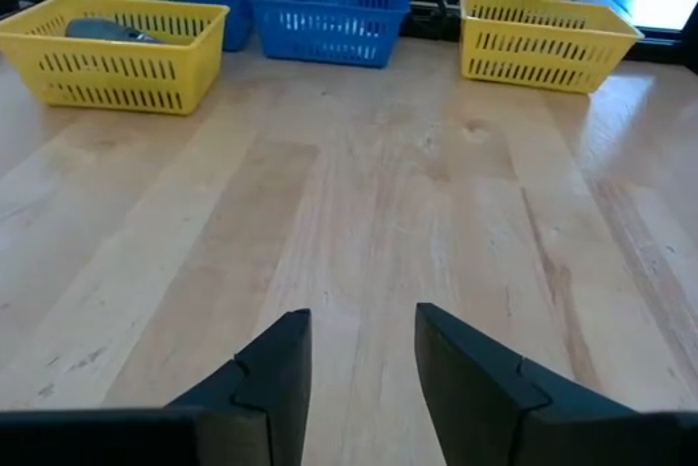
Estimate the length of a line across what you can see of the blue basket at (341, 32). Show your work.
Actual size: about 13.4 cm
Opposite edges: (259, 33), (397, 33)
Apparent size = 397 - 259 = 138 px
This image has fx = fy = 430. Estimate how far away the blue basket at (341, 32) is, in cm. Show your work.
Distance = focal length * actual size / apparent size = 430 * 13.4 / 138 = 41.8 cm
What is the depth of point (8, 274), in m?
0.210
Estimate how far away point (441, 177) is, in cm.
29.0
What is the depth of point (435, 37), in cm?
50.6
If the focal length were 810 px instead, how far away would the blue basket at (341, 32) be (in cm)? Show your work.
Distance = focal length * actual size / apparent size = 810 * 13.4 / 138 = 78.7 cm
